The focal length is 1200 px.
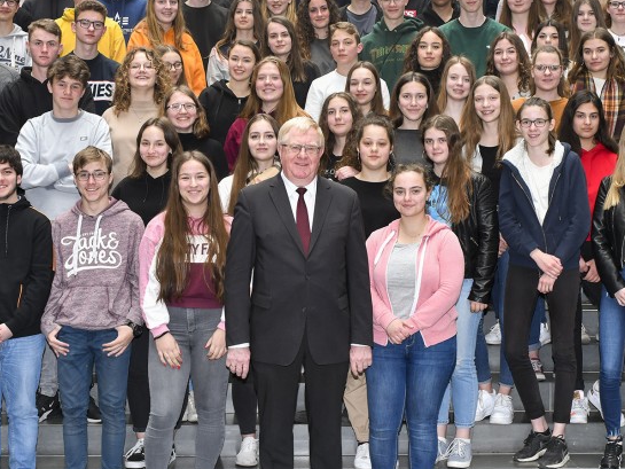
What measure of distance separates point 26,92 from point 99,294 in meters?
1.75

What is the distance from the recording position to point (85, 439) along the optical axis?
5.83m

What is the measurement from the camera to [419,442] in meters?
5.76

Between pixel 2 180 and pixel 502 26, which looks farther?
pixel 502 26

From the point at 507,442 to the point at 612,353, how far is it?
2.54ft

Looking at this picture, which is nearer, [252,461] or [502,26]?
[252,461]

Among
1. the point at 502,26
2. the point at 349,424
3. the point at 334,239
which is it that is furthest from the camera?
the point at 502,26

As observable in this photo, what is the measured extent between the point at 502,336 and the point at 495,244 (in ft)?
1.59

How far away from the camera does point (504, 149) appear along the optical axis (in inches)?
259

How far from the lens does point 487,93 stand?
6536mm

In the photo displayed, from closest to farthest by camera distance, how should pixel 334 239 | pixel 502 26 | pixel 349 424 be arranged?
pixel 334 239 → pixel 349 424 → pixel 502 26

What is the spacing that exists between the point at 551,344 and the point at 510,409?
1.38 ft

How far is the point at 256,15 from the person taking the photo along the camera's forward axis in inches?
308

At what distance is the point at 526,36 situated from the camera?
8432 mm

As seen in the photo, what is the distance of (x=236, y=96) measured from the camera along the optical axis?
23.4ft

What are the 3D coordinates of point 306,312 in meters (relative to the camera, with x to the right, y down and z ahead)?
(-0.03, 0.35, 5.48)

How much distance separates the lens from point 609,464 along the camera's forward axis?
619cm

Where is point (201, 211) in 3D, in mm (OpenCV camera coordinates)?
(-531, -110, 5728)

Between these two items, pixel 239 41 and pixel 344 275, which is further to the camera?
pixel 239 41

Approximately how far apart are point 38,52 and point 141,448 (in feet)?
7.87

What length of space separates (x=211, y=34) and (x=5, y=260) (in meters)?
3.23

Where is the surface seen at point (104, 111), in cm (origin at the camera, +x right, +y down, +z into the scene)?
(-122, -72, 704)

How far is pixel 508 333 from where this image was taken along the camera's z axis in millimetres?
6271
